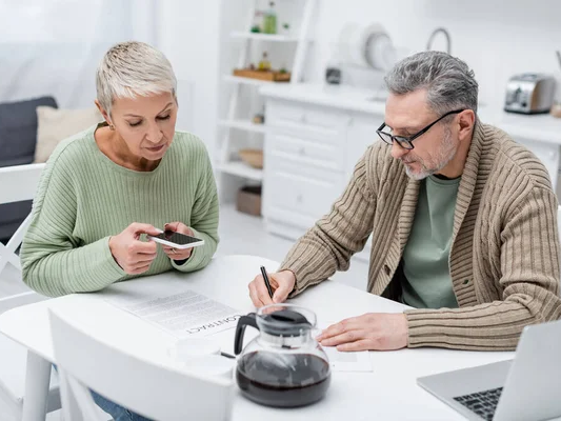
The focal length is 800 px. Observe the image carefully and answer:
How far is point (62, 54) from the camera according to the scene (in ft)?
16.5

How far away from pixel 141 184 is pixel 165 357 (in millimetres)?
585

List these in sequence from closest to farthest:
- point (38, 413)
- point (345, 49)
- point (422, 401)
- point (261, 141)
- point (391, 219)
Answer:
point (422, 401) < point (38, 413) < point (391, 219) < point (345, 49) < point (261, 141)

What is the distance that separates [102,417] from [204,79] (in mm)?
4170

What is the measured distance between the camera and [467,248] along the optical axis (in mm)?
1878

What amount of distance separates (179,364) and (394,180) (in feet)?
2.63

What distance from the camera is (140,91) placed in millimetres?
1812

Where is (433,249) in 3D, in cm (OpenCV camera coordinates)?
(38, 10, 198)

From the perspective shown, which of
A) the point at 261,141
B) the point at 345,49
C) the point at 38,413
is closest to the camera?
the point at 38,413

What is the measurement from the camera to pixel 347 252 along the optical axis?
6.79 ft

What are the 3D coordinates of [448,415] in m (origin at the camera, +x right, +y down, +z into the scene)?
(0.28, 0.34, 1.32)

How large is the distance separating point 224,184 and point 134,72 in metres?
3.57

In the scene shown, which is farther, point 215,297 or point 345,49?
point 345,49

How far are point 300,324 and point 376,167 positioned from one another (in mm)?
818

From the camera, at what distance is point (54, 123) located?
180 inches

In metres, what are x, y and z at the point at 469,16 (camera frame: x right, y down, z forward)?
(1.01, -1.04, 4.27)

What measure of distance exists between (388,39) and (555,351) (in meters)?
3.46

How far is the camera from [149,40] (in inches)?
208

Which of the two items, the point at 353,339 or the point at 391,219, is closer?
the point at 353,339

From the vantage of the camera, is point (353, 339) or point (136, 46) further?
point (136, 46)

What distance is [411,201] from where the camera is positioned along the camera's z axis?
197 cm

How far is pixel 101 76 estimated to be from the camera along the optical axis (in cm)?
186

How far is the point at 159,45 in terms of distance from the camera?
17.7ft
